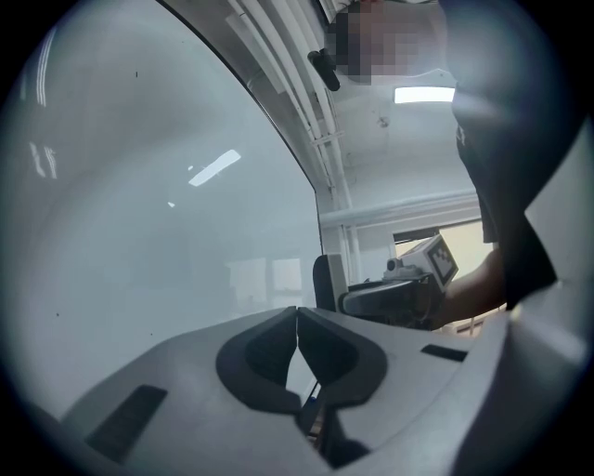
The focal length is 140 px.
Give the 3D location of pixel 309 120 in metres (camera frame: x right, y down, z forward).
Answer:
(0.134, -1.264, 1.255)

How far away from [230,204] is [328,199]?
2.451 m

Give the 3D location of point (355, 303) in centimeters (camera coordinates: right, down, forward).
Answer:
(6.8, 7.6, 14.5)

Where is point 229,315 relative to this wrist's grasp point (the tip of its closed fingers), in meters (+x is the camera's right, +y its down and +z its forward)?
(-0.099, 0.053, 0.055)

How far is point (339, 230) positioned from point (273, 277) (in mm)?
2145

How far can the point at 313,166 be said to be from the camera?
98.93 inches

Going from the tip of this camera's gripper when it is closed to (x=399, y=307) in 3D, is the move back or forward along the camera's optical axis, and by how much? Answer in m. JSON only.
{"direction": "forward", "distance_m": 0.030}

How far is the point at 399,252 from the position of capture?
2.088 m

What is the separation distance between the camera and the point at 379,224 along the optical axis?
2205mm

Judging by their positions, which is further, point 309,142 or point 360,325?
point 309,142

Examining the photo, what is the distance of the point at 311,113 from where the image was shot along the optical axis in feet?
3.856

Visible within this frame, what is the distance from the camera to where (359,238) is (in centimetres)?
225.5

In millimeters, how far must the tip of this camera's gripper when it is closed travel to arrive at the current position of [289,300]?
236

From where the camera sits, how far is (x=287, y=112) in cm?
146.1

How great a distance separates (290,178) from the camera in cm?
46.7

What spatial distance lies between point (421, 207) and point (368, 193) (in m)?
0.901

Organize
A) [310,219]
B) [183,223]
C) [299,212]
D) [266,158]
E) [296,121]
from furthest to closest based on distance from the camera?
[296,121]
[310,219]
[299,212]
[266,158]
[183,223]

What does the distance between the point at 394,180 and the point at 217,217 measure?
9.544 feet

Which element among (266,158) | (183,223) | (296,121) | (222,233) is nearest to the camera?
(183,223)

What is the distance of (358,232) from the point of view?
2.279 meters

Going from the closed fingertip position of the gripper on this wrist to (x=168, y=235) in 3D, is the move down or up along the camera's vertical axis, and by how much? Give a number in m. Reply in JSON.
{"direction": "up", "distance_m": 0.055}

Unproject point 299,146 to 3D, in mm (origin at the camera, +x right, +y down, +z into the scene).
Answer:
(34, -1412, 1955)

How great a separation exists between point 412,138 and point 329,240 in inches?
99.41

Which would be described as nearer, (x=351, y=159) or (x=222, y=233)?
(x=222, y=233)

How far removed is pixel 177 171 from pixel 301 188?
1.618ft

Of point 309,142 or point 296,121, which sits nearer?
point 296,121

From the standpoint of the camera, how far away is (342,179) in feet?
6.996
